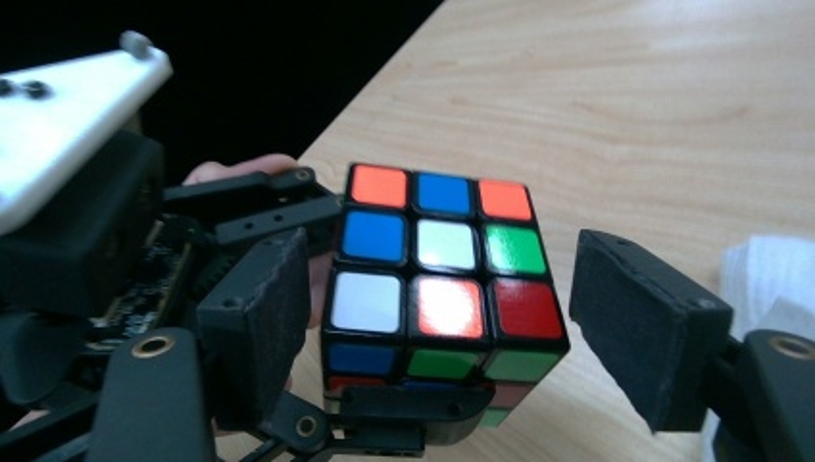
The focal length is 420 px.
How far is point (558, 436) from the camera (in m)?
0.168
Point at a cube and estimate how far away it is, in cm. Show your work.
Position in the image: (437, 280)
Endpoints: (330, 274), (559, 313)
Apparent span = √((559 − 330)² + (313 − 274)²) = 232 px
Physical span ≈ 5.3 cm
Depth = focal length × physical span / apparent span = 420 × 5.3 / 232 = 9.6 cm
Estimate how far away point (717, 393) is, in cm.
6.5
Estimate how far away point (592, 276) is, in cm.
9.1
